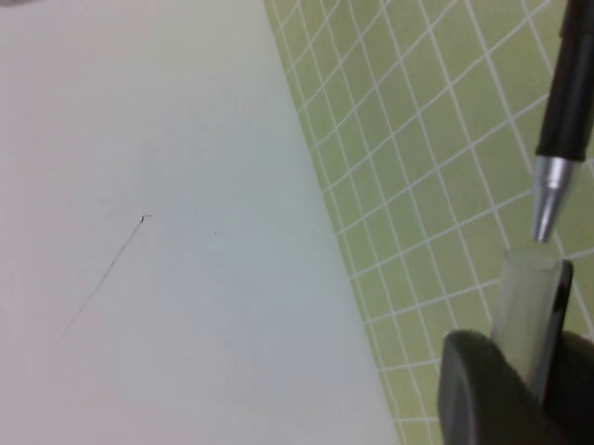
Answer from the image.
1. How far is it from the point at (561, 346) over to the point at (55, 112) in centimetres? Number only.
51.7
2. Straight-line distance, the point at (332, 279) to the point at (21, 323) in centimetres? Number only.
28.8
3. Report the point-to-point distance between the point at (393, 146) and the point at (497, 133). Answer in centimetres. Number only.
10.6
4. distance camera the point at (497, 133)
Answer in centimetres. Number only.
37.0
